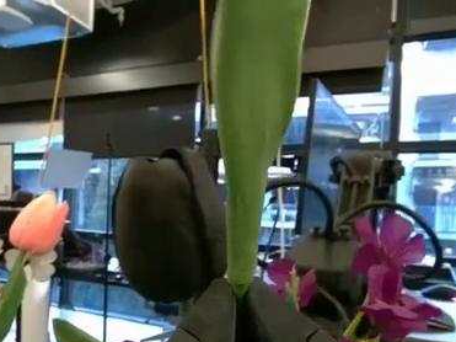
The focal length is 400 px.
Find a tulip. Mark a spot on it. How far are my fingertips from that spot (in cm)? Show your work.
Where the fingertips would meet: pixel (239, 295), depth ≈ 11.0 cm
Tulip: pixel (36, 228), depth ≈ 26.9 cm
Forward = object depth - fingertip depth = 26.9 - 11.0 = 15.9 cm
Right of the fingertips ≈ -12.3 cm
Down from the fingertips ≈ -1.7 cm
Distance = √(forward² + right² + down²) = √(15.9² + (-12.3)² + (-1.7)²) = 20.2 cm
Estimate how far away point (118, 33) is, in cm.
367.5
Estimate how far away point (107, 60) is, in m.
3.73
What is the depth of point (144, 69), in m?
3.58
